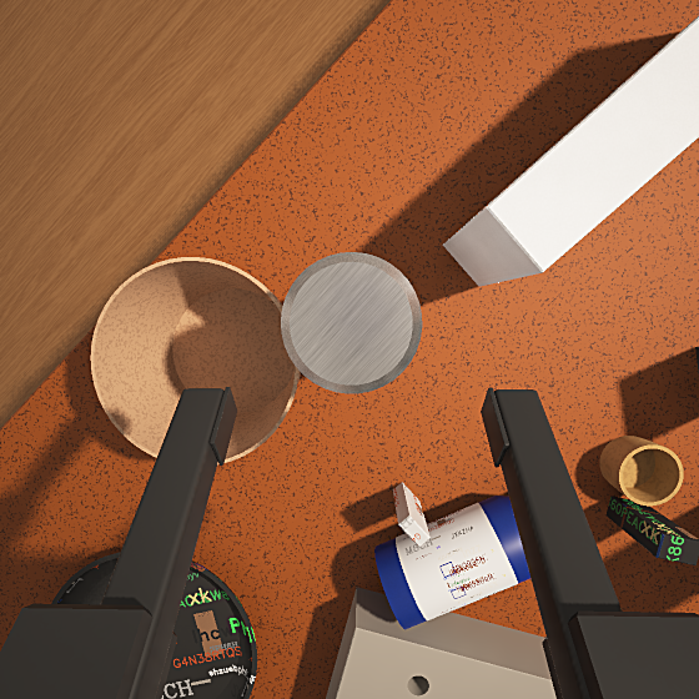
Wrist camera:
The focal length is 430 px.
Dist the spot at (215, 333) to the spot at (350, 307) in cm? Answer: approx. 16.2 cm
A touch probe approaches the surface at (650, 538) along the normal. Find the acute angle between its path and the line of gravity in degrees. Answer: approx. 90°
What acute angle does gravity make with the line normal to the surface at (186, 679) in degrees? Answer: approx. 0°
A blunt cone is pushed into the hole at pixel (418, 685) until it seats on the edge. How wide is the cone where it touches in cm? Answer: approx. 1.4 cm
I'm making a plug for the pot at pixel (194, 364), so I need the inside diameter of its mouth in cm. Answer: approx. 10.5 cm
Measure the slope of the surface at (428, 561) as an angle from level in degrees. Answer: approx. 43°
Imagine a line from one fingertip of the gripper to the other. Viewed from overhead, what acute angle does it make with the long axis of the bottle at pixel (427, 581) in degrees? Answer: approx. 25°
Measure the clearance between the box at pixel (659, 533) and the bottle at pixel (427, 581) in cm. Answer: approx. 2.9 cm
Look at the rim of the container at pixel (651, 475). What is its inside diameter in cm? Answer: approx. 3.5 cm
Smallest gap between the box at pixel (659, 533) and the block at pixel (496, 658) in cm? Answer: approx. 9.8 cm
